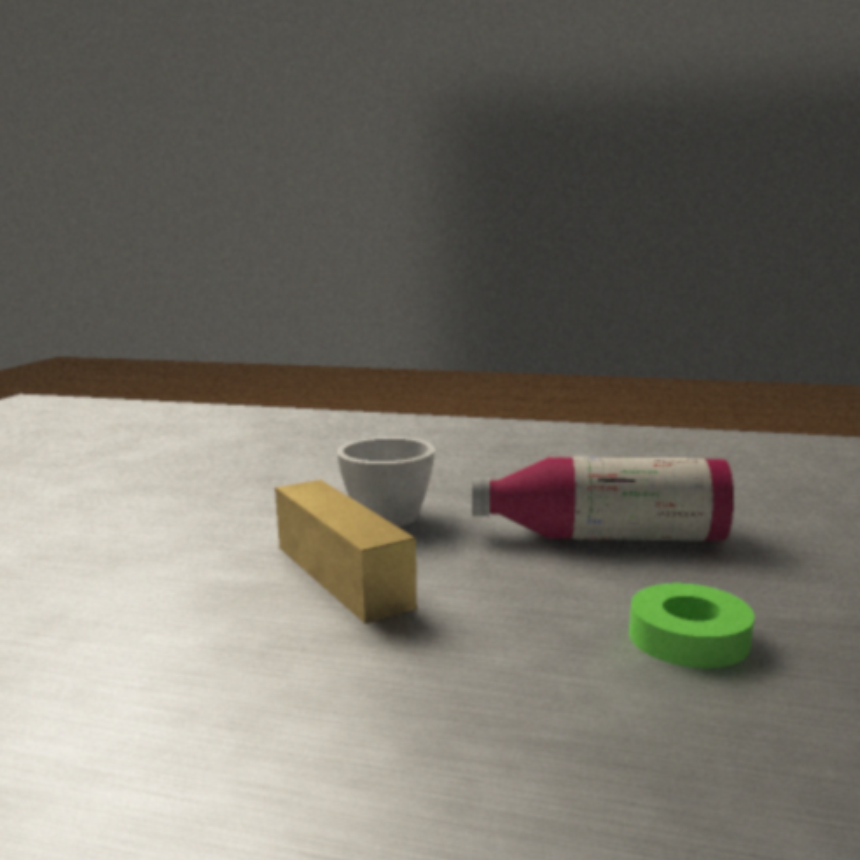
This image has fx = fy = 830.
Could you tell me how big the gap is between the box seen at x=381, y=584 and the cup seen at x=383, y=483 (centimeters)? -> roughly 3 centimetres
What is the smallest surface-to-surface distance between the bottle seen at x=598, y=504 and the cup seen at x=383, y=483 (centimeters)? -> roughly 4 centimetres
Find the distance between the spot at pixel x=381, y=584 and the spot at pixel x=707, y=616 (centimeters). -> roughly 19 centimetres
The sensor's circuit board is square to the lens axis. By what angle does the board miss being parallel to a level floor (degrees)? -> roughly 76 deg
